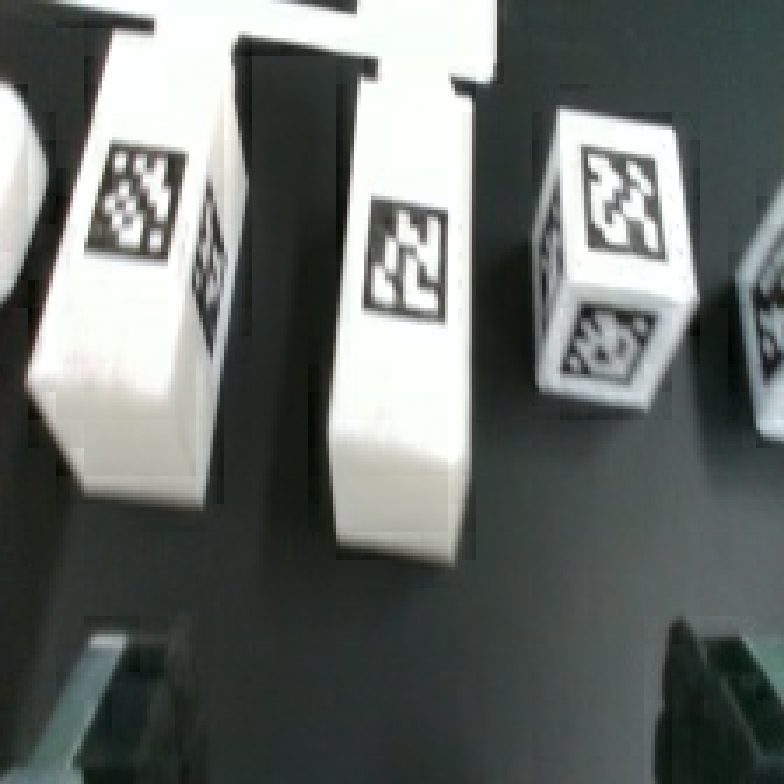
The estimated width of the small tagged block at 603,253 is 1.6 inches.
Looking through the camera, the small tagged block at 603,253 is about 5.3 inches away.
